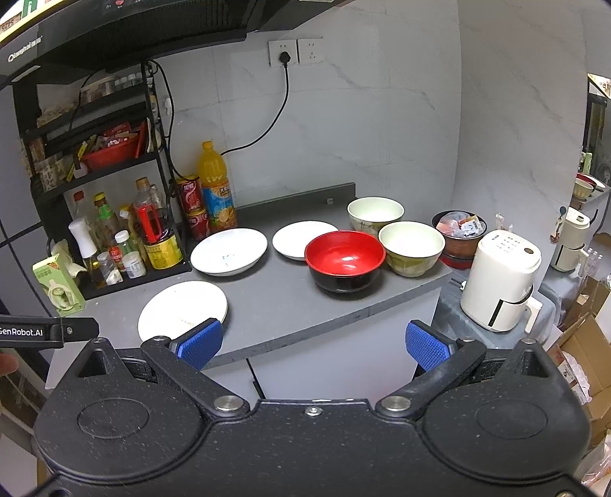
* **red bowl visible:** yes
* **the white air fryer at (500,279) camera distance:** 62.7 cm
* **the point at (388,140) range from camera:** 93.0 cm
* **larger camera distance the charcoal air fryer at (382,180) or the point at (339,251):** no charcoal air fryer in this image
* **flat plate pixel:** (183,310)
